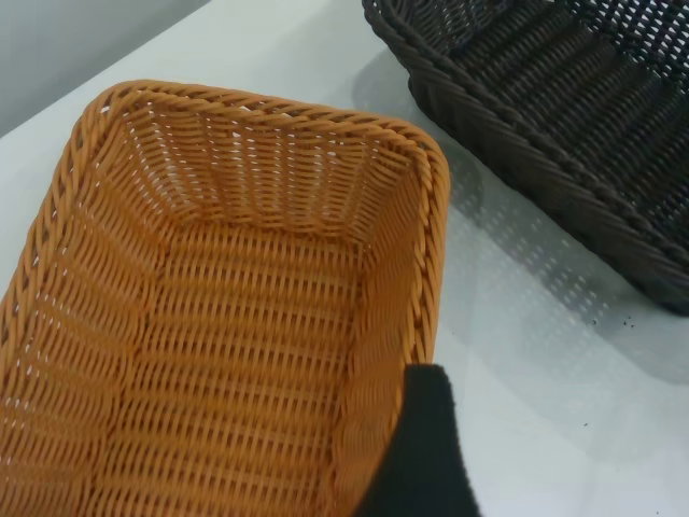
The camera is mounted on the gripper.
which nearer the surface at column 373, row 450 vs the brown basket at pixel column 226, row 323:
the surface at column 373, row 450
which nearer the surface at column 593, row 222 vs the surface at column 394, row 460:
the surface at column 394, row 460
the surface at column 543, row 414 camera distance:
368 mm
